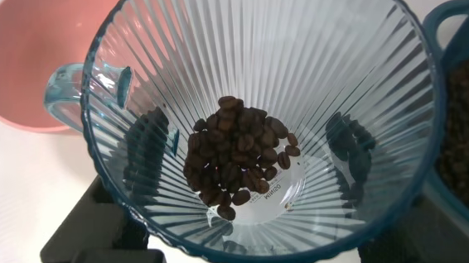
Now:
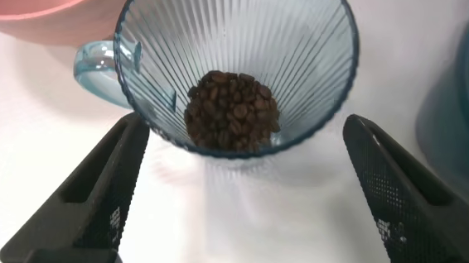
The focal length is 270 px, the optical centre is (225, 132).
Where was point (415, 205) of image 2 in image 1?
on the gripper
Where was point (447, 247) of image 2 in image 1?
on the gripper
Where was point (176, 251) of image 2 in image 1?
out of view
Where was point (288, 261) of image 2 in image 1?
out of view
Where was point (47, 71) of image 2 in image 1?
[80, 150]
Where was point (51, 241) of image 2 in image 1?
on the gripper
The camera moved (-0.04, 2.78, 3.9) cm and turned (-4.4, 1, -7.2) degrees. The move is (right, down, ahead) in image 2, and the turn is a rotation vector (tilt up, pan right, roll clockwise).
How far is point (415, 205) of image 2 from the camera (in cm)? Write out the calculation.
In image 1: it moves with the camera, so can't triangulate
Depth ~ 7.7 cm
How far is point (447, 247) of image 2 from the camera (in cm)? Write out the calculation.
In image 1: it moves with the camera, so can't triangulate
Depth ~ 6.6 cm
